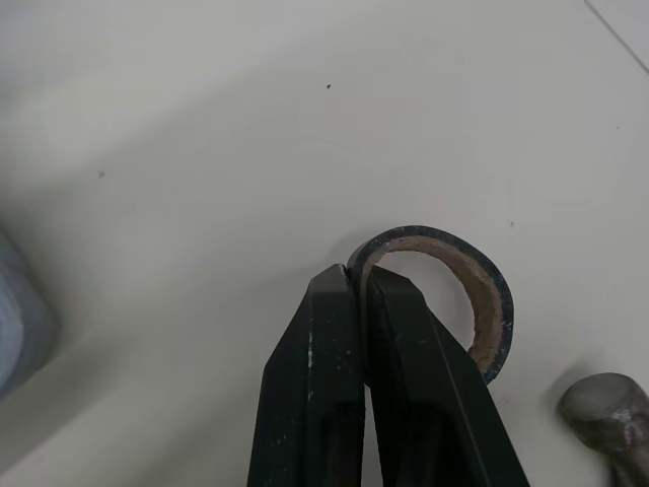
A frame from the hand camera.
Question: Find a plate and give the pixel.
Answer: not in the image

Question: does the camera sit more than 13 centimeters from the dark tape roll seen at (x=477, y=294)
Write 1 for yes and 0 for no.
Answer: 0

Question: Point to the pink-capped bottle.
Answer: not in the image

